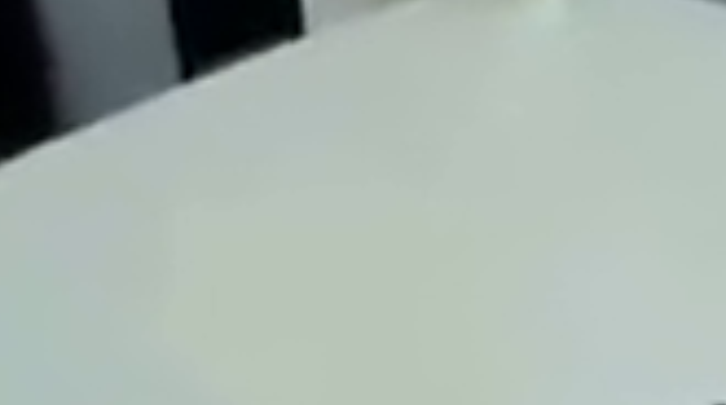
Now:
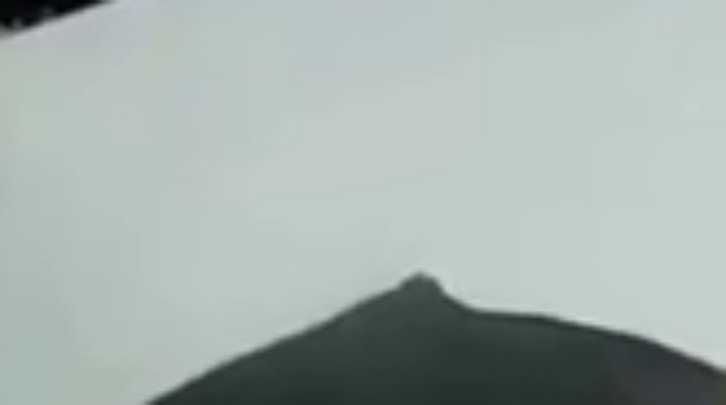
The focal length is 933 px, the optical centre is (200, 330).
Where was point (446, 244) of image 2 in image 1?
out of view
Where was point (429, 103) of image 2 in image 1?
[256, 272]
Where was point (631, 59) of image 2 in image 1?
[457, 200]
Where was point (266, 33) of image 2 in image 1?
[115, 204]
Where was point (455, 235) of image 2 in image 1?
out of view
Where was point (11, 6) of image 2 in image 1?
out of view
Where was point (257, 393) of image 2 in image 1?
out of view
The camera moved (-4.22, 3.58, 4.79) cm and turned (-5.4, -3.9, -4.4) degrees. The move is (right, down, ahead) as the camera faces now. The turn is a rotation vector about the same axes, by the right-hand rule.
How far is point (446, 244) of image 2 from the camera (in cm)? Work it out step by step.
Match in image 1: out of view, so can't triangulate
Depth ≈ 32.9 cm
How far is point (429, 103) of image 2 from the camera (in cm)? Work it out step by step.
Match in image 1: (256, 272)
Lens distortion: too large to triangulate
Depth ≈ 41.4 cm
